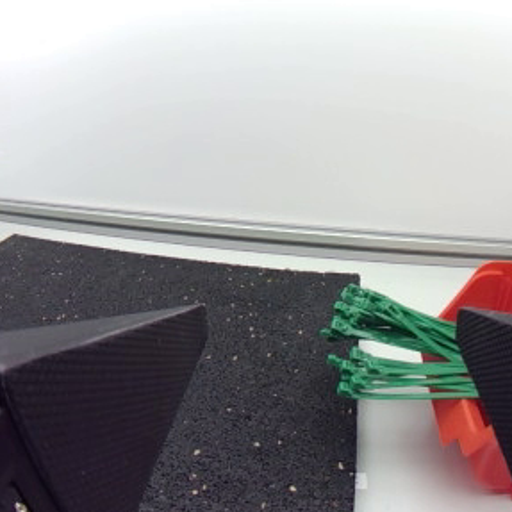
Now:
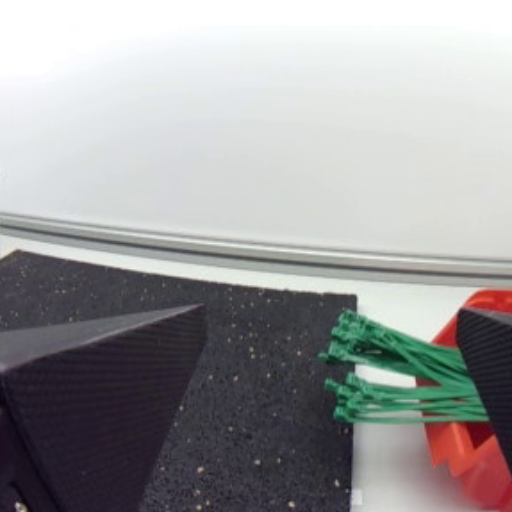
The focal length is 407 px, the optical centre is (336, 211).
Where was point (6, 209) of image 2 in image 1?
[3, 195]
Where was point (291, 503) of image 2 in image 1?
[292, 488]
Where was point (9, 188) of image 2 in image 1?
[8, 175]
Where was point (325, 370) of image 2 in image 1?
[328, 348]
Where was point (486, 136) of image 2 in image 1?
[489, 116]
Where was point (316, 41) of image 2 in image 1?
[318, 20]
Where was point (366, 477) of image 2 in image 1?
[372, 457]
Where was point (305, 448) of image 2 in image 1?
[308, 429]
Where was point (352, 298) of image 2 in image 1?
[355, 278]
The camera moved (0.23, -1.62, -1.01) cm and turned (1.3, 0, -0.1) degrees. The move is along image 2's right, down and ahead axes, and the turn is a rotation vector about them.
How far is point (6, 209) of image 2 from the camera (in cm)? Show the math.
Match in image 1: (3, 195)
Lens distortion: too large to triangulate
Estimated depth ≈ 69.2 cm
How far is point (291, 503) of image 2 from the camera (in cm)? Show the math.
Match in image 1: (292, 488)
Lens distortion: too large to triangulate
Estimated depth ≈ 22.1 cm
